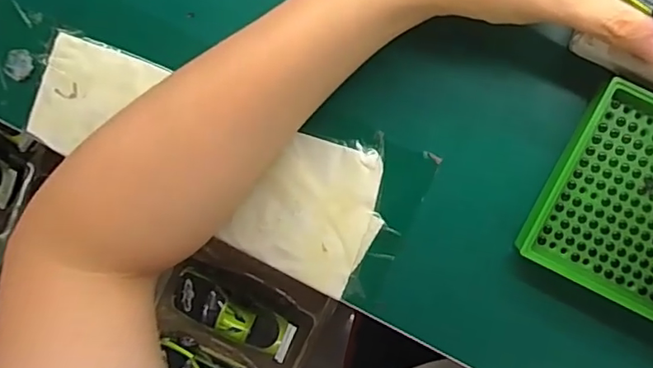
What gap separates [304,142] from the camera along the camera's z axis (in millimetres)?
282

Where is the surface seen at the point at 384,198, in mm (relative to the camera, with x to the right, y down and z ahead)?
(31, 8, 280)

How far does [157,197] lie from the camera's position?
0.26 m

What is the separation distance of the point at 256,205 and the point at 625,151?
18.4 cm

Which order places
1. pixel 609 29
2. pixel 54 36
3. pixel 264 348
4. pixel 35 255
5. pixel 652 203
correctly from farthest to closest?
pixel 264 348 → pixel 54 36 → pixel 35 255 → pixel 652 203 → pixel 609 29

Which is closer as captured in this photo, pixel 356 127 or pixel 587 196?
pixel 587 196

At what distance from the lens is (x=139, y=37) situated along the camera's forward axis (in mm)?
313

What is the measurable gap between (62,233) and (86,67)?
91 mm

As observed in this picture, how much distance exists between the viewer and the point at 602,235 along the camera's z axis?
0.24m

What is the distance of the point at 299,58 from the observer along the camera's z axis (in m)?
0.23

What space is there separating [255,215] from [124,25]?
0.12 metres

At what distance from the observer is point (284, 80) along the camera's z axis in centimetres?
23.5

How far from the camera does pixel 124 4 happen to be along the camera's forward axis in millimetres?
306

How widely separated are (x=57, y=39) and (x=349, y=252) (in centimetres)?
18.3

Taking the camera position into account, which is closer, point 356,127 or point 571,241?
point 571,241

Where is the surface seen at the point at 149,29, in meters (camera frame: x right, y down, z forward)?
(-0.090, -0.080, 0.308)

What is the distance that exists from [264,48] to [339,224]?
0.10 m

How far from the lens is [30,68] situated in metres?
0.32

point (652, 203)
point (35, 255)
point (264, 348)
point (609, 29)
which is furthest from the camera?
point (264, 348)

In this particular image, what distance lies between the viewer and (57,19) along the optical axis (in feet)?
1.02

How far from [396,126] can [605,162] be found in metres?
0.10

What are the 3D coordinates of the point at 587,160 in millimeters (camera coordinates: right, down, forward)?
(122, -11, 241)

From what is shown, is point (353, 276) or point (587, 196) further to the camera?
point (353, 276)
